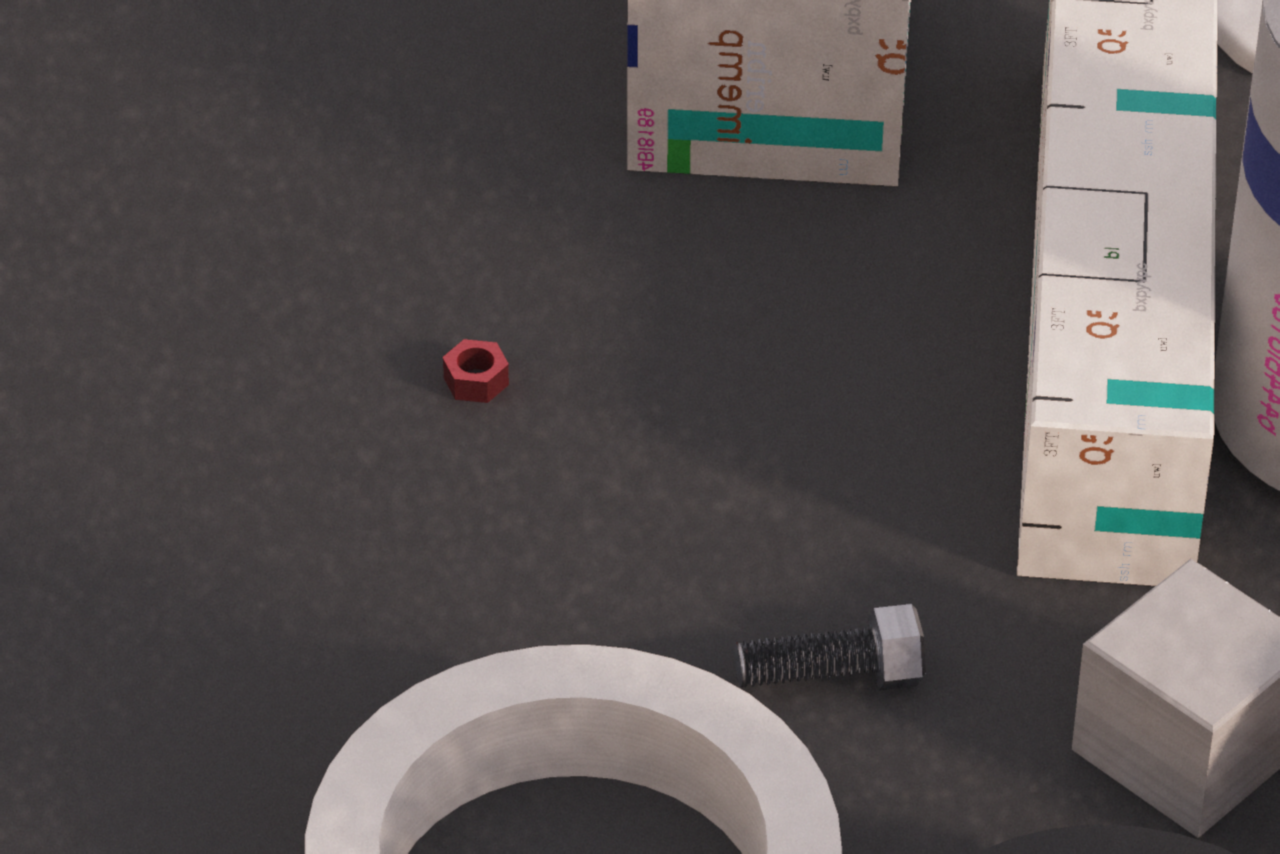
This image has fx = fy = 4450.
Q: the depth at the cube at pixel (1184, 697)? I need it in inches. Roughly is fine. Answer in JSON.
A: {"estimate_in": 35}
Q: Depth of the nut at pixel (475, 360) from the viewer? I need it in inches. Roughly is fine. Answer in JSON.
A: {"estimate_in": 39}
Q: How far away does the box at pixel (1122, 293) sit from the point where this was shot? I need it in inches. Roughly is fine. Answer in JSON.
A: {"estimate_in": 37}
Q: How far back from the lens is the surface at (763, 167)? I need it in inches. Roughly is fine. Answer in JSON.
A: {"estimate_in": 41}
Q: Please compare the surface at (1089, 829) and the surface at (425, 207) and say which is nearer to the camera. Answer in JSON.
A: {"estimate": "surface at (1089, 829)"}
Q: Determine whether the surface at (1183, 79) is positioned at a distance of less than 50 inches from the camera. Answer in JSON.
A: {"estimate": true}
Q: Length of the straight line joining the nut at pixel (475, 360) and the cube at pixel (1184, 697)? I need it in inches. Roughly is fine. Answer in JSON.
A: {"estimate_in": 8}
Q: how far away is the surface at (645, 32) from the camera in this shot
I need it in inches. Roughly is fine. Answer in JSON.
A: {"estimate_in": 40}
